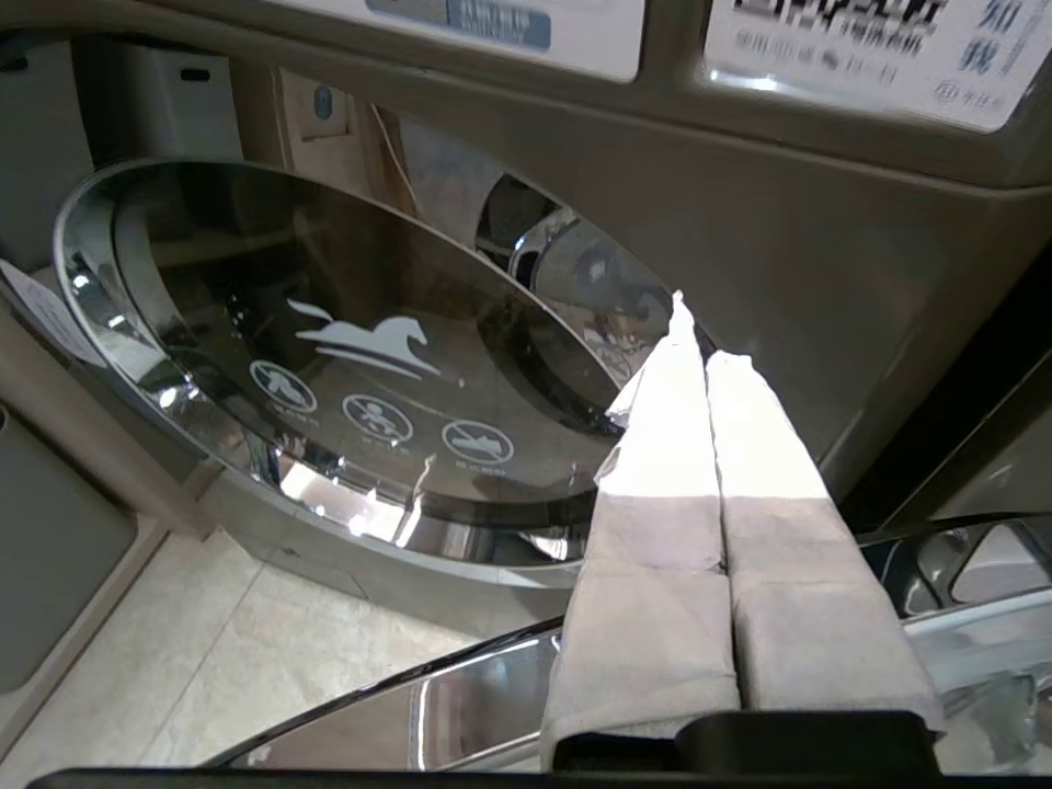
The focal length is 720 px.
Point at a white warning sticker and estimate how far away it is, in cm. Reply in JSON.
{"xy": [936, 58], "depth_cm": 21.9}
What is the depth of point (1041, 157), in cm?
23.7
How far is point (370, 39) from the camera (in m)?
0.251
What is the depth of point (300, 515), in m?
0.629
